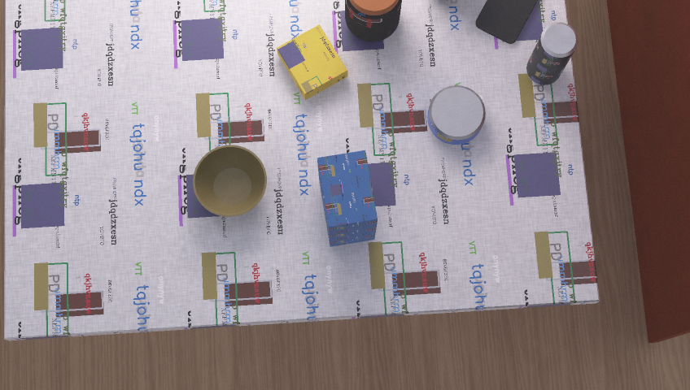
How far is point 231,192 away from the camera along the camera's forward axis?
5.417 ft

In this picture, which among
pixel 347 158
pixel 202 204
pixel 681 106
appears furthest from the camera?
pixel 681 106

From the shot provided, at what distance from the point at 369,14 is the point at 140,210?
17.53 inches

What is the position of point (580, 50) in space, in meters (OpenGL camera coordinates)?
(0.548, 0.336, -2.579)

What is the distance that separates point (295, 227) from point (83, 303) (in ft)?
1.080

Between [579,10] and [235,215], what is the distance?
130.8 centimetres

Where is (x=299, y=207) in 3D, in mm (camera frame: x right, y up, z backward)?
(-68, -19, -1651)

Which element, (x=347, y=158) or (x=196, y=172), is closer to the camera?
(x=347, y=158)

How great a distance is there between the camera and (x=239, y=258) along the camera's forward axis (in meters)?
1.634

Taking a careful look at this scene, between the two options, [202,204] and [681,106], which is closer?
[202,204]

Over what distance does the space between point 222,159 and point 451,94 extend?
1.166ft

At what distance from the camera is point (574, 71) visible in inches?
101.09

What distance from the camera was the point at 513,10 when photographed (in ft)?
5.608

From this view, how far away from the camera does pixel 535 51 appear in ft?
5.287

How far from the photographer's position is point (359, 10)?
1.601 metres

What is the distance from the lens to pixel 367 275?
1.629m

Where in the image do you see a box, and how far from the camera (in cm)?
(312,62), 166.9 cm

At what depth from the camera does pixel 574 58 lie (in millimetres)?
2574
